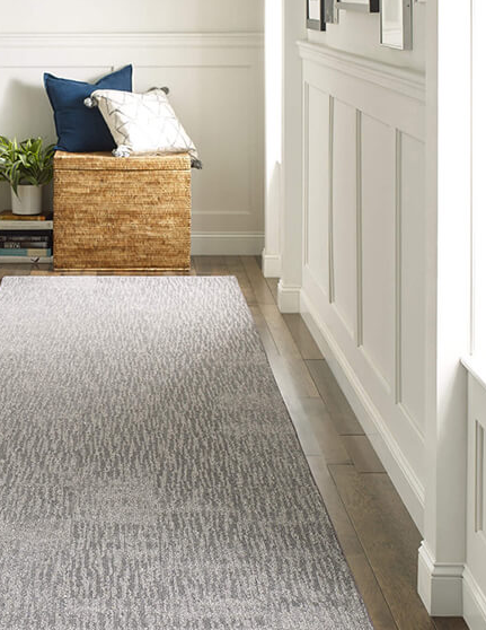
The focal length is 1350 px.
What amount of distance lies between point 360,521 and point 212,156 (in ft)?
14.1

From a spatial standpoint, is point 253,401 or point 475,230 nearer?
point 475,230

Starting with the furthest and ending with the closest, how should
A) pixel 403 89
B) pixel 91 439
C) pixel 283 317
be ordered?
pixel 283 317, pixel 91 439, pixel 403 89

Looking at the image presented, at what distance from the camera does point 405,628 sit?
3.02 metres

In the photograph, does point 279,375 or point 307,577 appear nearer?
point 307,577

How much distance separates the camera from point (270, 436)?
4.35 meters

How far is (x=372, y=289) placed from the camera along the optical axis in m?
4.32

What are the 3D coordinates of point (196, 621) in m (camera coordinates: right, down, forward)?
(-0.10, 0.67, 3.00)

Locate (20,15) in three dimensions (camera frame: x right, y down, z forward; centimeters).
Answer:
(-125, -169, 750)

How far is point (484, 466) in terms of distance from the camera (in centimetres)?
295

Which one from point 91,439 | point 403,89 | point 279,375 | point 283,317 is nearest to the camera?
point 403,89

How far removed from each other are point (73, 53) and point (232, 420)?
143 inches

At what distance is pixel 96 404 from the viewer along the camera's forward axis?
15.3 ft

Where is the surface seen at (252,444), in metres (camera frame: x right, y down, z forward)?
(0.03, 0.40, 4.26)

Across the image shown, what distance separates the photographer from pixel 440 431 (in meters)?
3.05

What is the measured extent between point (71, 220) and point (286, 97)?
152 centimetres

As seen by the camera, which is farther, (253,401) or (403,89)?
(253,401)

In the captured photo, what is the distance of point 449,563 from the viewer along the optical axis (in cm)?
310

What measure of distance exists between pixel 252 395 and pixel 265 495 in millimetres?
1013

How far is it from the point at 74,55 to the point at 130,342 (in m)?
2.59

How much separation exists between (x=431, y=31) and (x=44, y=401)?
7.30 feet

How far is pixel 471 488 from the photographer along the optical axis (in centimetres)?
301

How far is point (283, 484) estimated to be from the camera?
3901 millimetres
